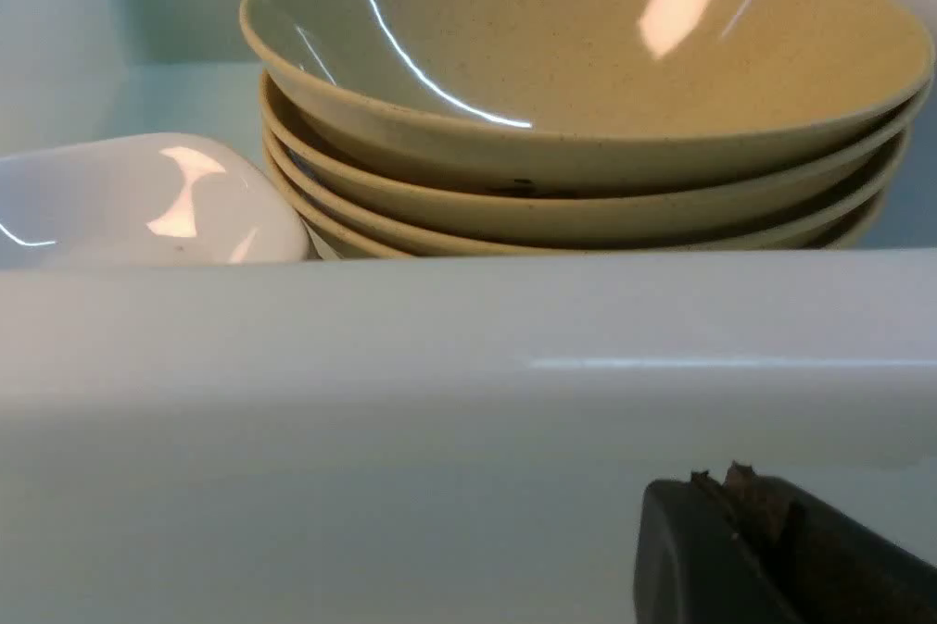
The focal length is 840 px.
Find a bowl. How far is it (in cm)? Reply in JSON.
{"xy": [488, 88], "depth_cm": 37.4}
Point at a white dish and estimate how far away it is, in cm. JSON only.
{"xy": [155, 199], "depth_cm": 30.6}
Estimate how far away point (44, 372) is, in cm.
13.7
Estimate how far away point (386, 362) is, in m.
0.139
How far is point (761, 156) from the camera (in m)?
0.228
